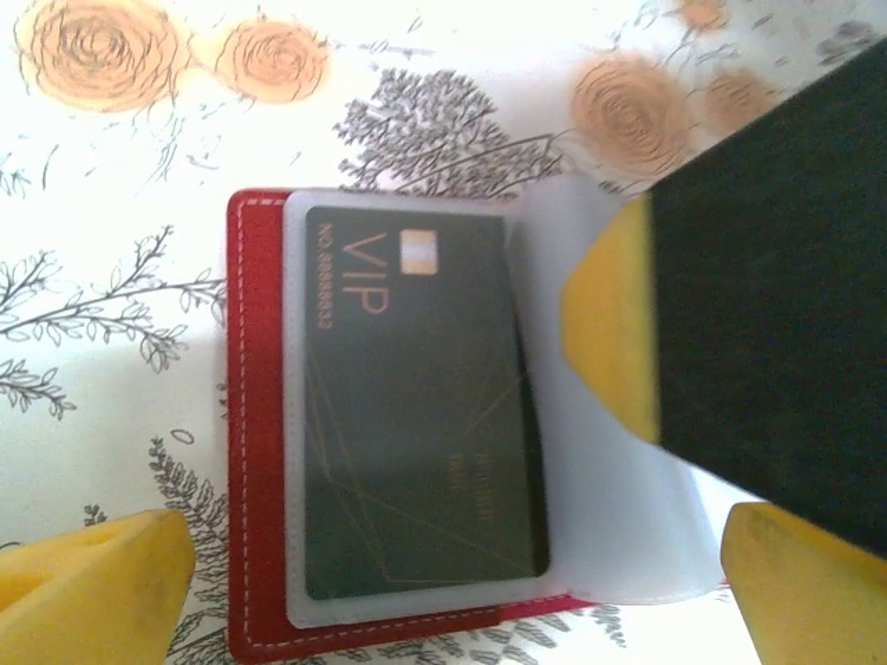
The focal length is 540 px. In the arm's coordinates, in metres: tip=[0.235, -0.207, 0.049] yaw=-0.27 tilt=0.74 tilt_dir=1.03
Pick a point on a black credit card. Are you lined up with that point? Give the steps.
Black credit card: at (426, 498)
Where the gripper would land if lowered straight down: (431, 520)
Error right in the image ~ -0.001 m
Error up in the image ~ 0.005 m
Image right, in the arm's axes = (cos(yaw), sin(yaw)) = (cos(-0.27), sin(-0.27)) = (0.964, -0.267)
Image up, in the arm's axes = (-sin(yaw), cos(yaw)) = (0.267, 0.964)
Move = error right * image right + error up * image up = -0.001 * (0.964, -0.267) + 0.005 * (0.267, 0.964) = (0.000, 0.005) m
Target = tip + move = (0.235, -0.207) + (0.000, 0.005) = (0.235, -0.202) m
Distance to move = sqrt(0.000**2 + 0.005**2) = 0.005 m
Lined up (within 0.02 m)? 0.005 < 0.02, so yes
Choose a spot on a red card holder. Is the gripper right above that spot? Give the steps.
Red card holder: at (264, 636)
Where the gripper would land if lowered straight down: (431, 520)
Error right in the image ~ -0.034 m
Error up in the image ~ -0.023 m
Image right, in the arm's axes = (cos(yaw), sin(yaw)) = (cos(-0.27), sin(-0.27)) = (0.964, -0.267)
Image up, in the arm's axes = (-sin(yaw), cos(yaw)) = (0.267, 0.964)
Move = error right * image right + error up * image up = -0.034 * (0.964, -0.267) + (-0.023) * (0.267, 0.964) = (-0.039, -0.013) m
Target = tip + move = (0.235, -0.207) + (-0.039, -0.013) = (0.196, -0.220) m
Distance to move = sqrt((-0.039)**2 + (-0.013)**2) = 0.041 m
Lined up (within 0.02 m)? 0.041 >= 0.02, so no
